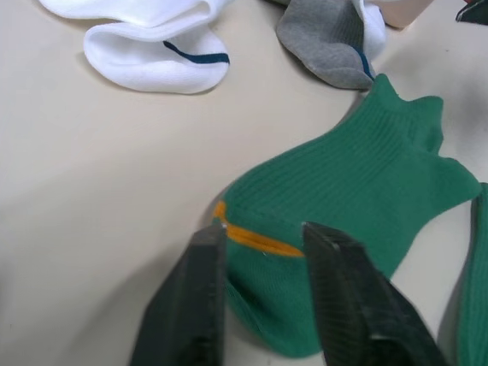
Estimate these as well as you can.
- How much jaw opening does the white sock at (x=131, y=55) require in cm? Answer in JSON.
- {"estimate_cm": 2.8}
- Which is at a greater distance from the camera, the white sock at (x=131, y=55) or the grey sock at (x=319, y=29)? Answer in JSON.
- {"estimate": "grey sock"}
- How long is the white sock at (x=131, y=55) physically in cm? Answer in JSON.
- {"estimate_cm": 7.3}
